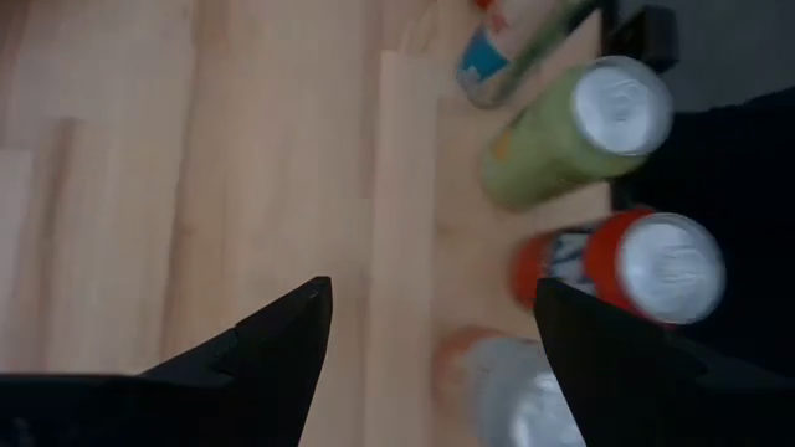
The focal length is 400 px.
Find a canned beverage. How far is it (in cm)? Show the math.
Location: (584, 135)
Edge pixels: (555, 82), (591, 182)
Size in pixels = √((591 - 555)² + (182 - 82)²) = 106 px
Actual size ≈ 5.8 cm
Distance = focal length · actual size / size in pixels = 400 · 5.8 / 106 = 21.9 cm
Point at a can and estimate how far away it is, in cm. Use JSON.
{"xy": [498, 390], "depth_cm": 18.1}
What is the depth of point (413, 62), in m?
0.323
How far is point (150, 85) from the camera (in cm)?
28.4
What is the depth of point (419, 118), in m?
0.318
